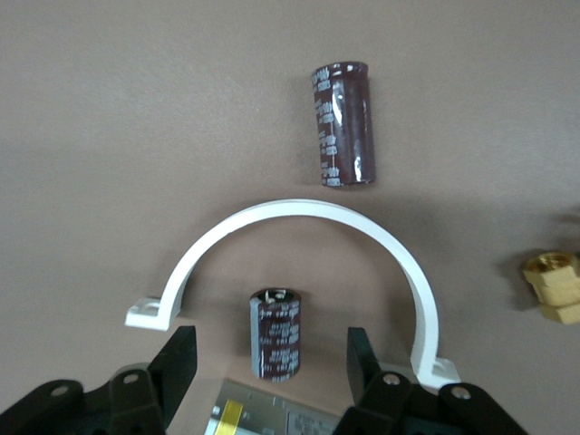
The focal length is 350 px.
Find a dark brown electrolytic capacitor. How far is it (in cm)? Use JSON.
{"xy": [339, 83], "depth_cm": 17.6}
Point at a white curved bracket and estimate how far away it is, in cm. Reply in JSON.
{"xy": [151, 313], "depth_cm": 20.4}
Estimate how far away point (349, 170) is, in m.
0.18
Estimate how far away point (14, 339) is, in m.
0.23
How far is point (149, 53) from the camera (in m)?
0.20
